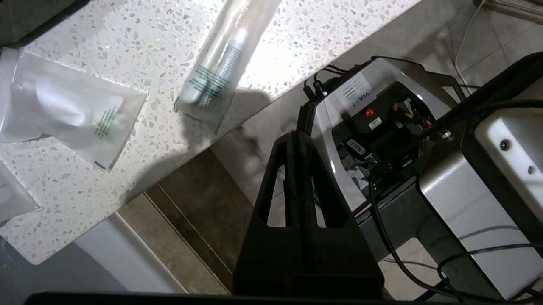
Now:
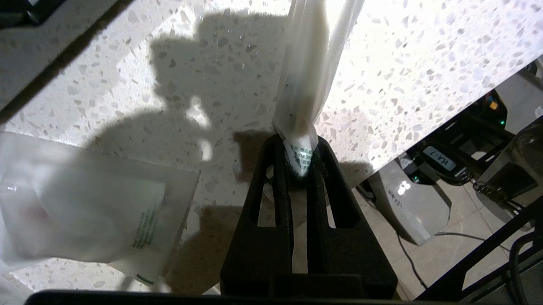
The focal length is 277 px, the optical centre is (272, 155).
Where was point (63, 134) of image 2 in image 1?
[61, 58]
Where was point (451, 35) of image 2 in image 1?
[306, 22]
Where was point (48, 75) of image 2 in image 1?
[58, 18]
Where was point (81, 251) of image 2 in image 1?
[59, 132]
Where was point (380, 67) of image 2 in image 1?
[264, 37]
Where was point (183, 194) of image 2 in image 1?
[135, 106]
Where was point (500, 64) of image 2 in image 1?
[337, 43]
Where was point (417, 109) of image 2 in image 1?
[289, 66]
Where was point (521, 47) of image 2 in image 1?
[348, 34]
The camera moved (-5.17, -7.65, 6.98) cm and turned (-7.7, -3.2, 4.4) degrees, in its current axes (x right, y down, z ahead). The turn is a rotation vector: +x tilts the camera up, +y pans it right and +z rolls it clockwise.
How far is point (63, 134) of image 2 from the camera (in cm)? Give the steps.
Match in image 1: (61, 58)
Lens distortion: small
Without the rotation = (61, 58) rotated by (7.7, 3.2, -4.4) degrees = (66, 36)
Parallax in y = 36 - 134 = -98 px
Pixels from centre = 36 - 155 = -119 px
Depth = (focal length × move down - pixels from centre × move ahead) / parallax = (277 × (-7.65) - (-119) × 6.98) / (-98) = (-2119.05 - (-830.62)) / (-98) = -1288.43 / (-98) = 13.1 cm
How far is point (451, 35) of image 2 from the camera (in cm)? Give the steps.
Match in image 1: (306, 22)
Lens distortion: small
Without the rotation = (306, 22) rotated by (7.7, 3.2, -4.4) degrees = (312, -32)
Parallax in x = 312 - 451 = -139 px
Pixels from centre = 312 - 272 = 40 px
Depth = (focal length × move right - pixels from centre × move ahead) / parallax = (277 × (-5.17) - 40 × 6.98) / (-139) = (-1432.09 - 279.2) / (-139) = -1711.29 / (-139) = 12.3 cm
